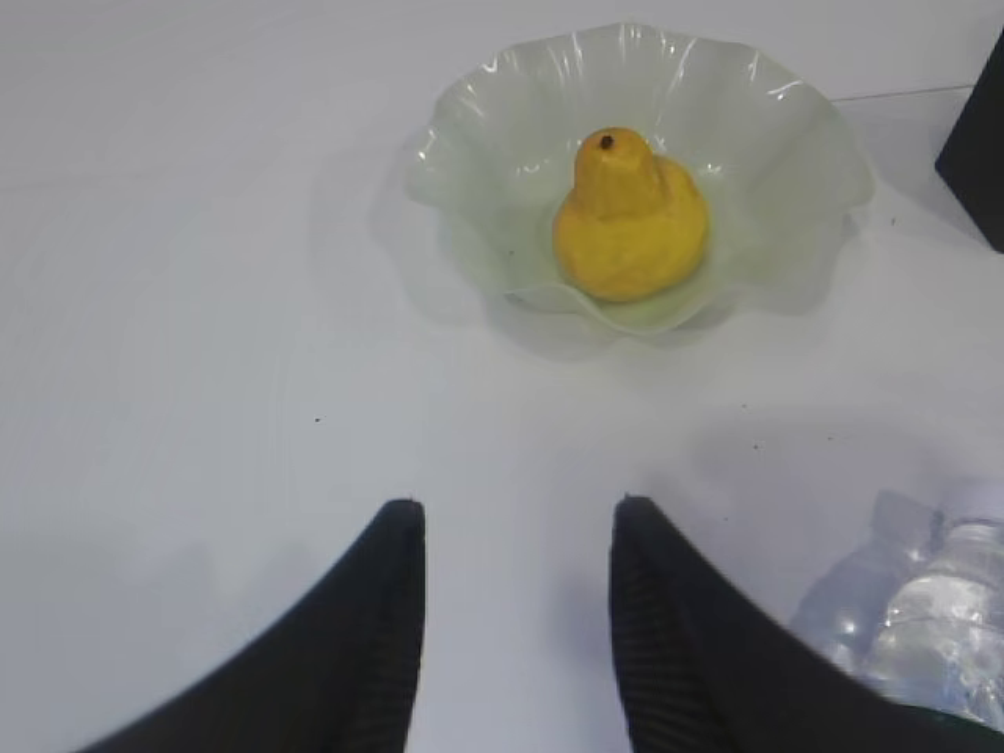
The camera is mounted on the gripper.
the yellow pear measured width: 6.9 cm
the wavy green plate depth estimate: 40.7 cm
